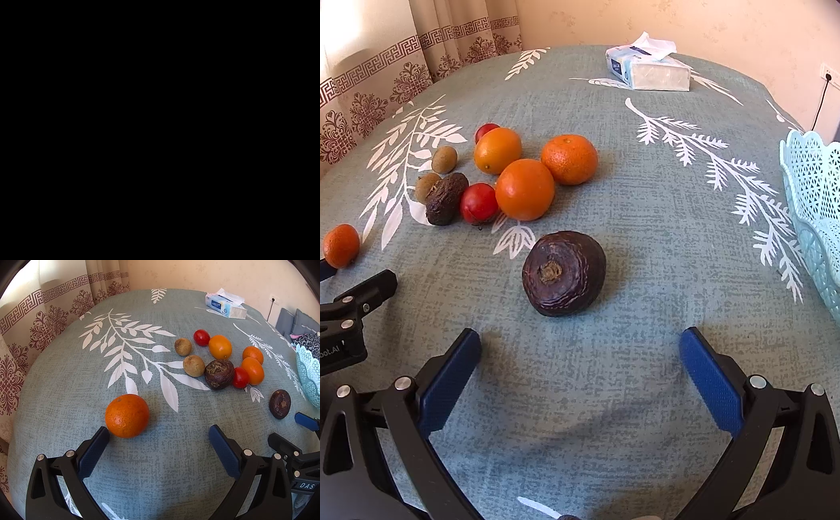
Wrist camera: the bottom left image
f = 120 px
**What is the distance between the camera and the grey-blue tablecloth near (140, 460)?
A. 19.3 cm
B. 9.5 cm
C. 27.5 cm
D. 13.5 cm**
B

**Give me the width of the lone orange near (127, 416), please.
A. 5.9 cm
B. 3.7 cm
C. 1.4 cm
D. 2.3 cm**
B

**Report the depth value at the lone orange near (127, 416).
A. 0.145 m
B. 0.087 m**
B

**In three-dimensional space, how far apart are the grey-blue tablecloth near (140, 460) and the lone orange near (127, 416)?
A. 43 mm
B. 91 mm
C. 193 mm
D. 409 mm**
A

